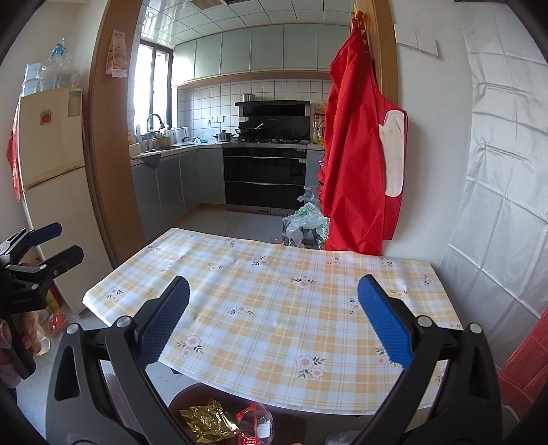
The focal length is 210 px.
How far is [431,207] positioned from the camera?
0.628 metres

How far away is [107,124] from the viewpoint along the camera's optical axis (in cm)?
89.8

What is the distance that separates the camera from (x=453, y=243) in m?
0.621

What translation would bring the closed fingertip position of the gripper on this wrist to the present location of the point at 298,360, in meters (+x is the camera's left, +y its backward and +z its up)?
(-0.050, -0.256, -0.273)

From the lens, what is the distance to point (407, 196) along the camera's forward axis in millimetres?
640

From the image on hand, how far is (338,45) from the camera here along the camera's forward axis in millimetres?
1615

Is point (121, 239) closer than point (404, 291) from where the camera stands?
No

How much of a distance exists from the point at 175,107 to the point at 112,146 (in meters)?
1.805

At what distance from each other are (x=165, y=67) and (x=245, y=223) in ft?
8.033

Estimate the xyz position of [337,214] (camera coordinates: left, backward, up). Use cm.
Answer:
(-21.9, -71.8, 1.8)

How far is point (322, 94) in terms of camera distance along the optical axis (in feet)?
7.112

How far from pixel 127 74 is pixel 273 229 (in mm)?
1834

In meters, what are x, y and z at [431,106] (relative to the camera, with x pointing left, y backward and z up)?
(-0.530, -0.488, 0.381)

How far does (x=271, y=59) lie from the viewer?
1.839 m

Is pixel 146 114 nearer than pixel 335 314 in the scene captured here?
No

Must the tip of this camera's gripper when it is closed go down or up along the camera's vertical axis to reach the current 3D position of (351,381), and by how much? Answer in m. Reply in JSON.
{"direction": "down", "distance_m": 0.302}

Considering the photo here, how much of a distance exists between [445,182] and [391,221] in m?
0.275

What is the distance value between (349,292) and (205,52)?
2.844 meters

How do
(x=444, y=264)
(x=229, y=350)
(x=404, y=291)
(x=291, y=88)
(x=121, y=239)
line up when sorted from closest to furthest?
(x=229, y=350) → (x=404, y=291) → (x=444, y=264) → (x=121, y=239) → (x=291, y=88)

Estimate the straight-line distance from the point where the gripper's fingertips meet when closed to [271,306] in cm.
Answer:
46.0

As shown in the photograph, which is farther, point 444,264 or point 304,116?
point 304,116

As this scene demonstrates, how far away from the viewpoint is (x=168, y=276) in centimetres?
63.0

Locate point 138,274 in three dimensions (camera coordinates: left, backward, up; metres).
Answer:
(0.485, -0.621, -0.195)

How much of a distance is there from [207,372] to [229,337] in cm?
11.1

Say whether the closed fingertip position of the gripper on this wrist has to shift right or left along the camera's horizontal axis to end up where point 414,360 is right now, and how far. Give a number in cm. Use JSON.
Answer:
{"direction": "right", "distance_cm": 4.7}

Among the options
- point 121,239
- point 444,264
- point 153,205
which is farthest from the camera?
point 153,205

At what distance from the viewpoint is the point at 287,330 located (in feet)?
1.530
